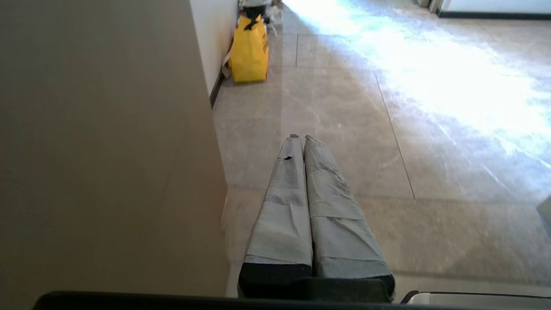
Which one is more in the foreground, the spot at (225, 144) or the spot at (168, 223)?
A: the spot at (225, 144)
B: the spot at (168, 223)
B
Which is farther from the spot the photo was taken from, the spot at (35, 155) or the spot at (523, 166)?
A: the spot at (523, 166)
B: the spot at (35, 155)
A
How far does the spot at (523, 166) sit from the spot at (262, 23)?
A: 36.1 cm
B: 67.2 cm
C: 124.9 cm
C
